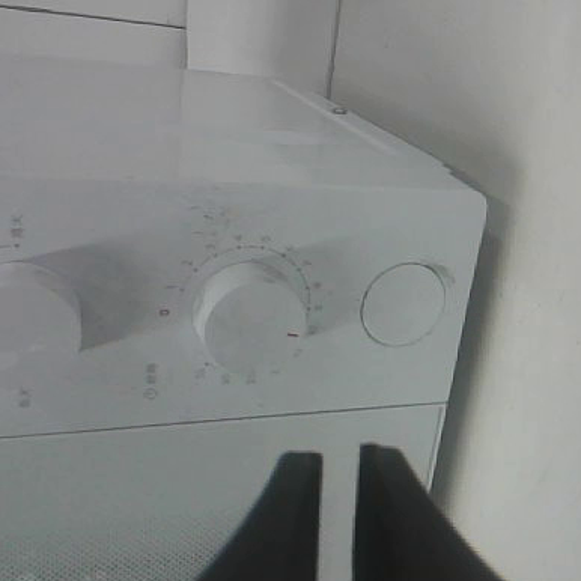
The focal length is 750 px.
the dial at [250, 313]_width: 4 centimetres
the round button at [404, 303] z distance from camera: 29 centimetres
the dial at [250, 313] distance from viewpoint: 25 centimetres
